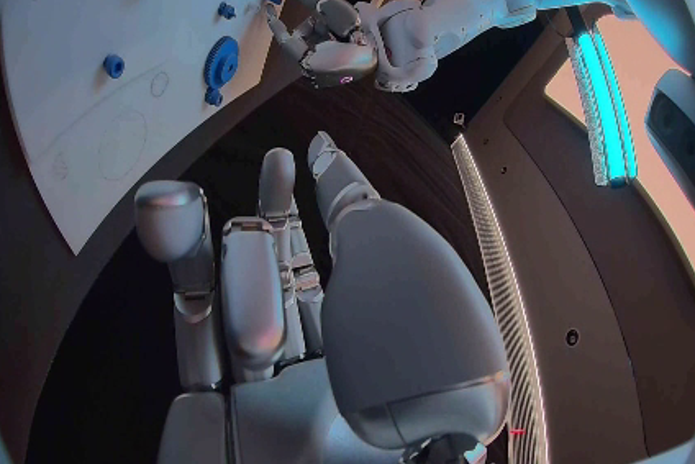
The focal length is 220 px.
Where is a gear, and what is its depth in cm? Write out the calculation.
Location: (223, 61)
Edges: (209, 88), (233, 39)
Apparent size = √((233 − 209)² + (88 − 39)²) = 55 px
True size ≈ 6.1 cm
Distance from the camera = focal length × true size ÷ apparent size = 220 × 6.1 ÷ 55 = 24.4 cm
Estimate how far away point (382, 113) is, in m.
1.83
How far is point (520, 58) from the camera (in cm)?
223.8
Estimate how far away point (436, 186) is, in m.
1.87
